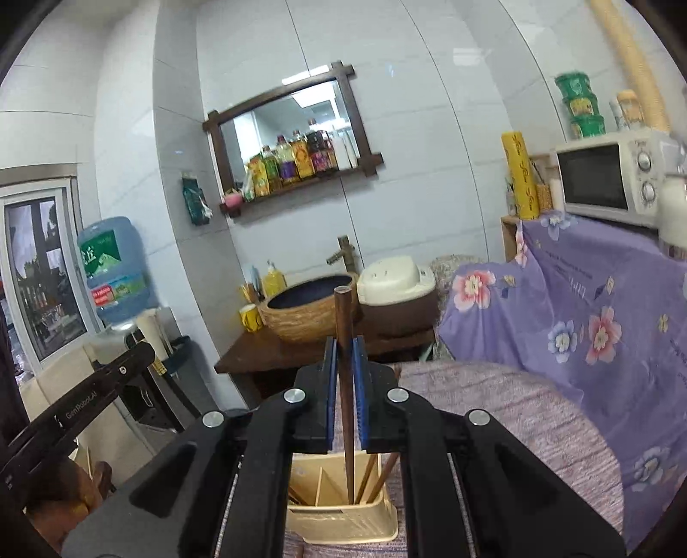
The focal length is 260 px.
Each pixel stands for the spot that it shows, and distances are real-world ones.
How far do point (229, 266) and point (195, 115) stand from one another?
0.812 meters

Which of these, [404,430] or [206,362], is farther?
[206,362]

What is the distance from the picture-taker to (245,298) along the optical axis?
1234 mm

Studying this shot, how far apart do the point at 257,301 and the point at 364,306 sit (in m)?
0.641

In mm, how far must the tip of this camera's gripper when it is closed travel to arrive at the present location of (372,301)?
607

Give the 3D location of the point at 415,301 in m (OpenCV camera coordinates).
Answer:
(0.194, 0.065, 0.702)

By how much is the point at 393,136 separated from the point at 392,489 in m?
1.202

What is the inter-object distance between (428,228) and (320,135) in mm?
616

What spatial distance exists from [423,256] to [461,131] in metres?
0.619

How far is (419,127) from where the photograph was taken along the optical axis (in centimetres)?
100.8

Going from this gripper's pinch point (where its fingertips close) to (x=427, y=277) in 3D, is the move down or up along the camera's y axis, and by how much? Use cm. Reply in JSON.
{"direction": "up", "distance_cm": 3.7}

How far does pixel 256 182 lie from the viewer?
1.061 metres

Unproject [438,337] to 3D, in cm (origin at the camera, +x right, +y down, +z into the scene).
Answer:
(28.0, 17.9, 74.0)

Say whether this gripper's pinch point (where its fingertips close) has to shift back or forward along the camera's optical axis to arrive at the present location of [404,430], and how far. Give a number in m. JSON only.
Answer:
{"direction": "back", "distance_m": 0.063}

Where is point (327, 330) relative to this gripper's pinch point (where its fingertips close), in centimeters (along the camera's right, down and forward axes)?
(-5.4, 13.6, 71.9)

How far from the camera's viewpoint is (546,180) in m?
0.761

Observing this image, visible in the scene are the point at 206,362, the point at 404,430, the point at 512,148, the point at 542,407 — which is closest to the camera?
the point at 404,430

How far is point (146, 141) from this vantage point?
73.0 centimetres

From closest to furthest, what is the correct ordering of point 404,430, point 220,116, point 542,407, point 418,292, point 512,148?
point 404,430 → point 542,407 → point 418,292 → point 512,148 → point 220,116

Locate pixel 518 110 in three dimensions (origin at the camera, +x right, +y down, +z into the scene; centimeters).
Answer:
(79.4, -76.4, 82.6)

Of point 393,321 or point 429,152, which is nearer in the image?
point 393,321

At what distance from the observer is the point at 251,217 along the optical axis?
119.3cm

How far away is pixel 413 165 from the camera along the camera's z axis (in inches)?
41.70

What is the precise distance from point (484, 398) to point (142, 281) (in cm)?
116.0

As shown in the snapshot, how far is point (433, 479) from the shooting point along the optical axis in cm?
4.5

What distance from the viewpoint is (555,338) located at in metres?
0.653

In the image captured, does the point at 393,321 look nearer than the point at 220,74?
Yes
